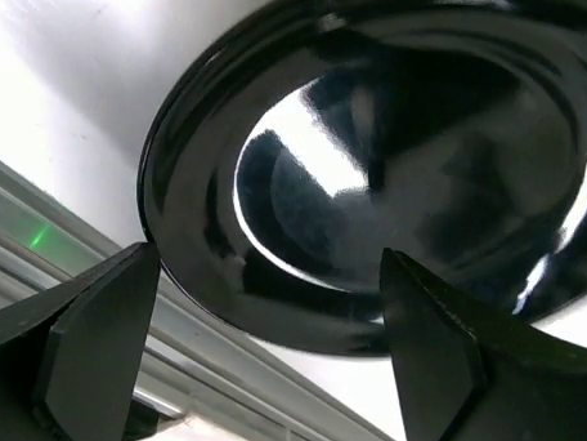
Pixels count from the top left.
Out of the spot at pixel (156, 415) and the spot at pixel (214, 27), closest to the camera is the spot at pixel (214, 27).
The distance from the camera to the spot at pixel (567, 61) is 115 mm.
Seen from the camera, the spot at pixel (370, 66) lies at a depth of 118 mm.
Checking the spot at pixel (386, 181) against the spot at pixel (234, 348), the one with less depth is the spot at pixel (386, 181).
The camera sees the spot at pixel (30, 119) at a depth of 136 mm.
